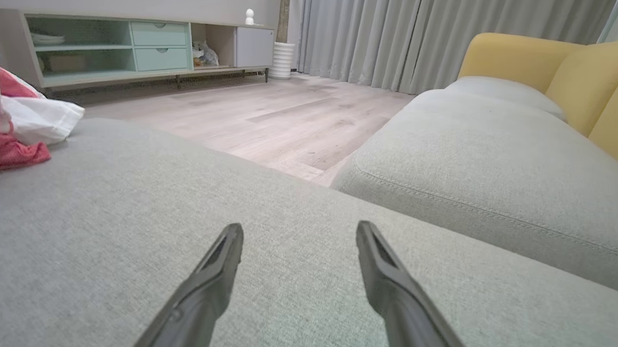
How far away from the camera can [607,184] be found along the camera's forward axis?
466 mm

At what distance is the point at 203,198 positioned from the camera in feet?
0.79

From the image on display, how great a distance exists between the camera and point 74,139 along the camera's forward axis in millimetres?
334

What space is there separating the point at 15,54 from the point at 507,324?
2.26 meters

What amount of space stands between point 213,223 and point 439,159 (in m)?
0.40

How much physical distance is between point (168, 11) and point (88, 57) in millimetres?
754

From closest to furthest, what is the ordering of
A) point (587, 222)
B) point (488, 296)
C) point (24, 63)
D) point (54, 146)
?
1. point (488, 296)
2. point (54, 146)
3. point (587, 222)
4. point (24, 63)

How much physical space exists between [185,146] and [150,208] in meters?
0.17

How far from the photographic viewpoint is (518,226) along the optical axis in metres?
0.38

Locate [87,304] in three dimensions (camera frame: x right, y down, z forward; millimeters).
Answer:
(-114, 67, 130)

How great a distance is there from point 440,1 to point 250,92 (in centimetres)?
211.1

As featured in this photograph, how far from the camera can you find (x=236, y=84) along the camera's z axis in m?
2.73

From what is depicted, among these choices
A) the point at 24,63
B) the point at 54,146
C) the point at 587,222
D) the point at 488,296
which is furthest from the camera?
the point at 24,63

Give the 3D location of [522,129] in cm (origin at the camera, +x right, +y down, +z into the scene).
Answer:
(50.9, -10.4, 70.4)

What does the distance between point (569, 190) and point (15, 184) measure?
672 millimetres

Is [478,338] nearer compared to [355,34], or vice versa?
[478,338]

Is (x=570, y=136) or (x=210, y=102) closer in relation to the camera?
(x=570, y=136)

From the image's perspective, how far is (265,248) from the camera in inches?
7.35

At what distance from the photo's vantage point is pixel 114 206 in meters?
0.21

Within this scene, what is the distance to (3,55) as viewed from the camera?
152.3cm

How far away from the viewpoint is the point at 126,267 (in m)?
0.16

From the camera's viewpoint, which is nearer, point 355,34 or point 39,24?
point 39,24

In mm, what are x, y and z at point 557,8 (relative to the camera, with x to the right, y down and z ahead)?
(2136, -1417, 2583)
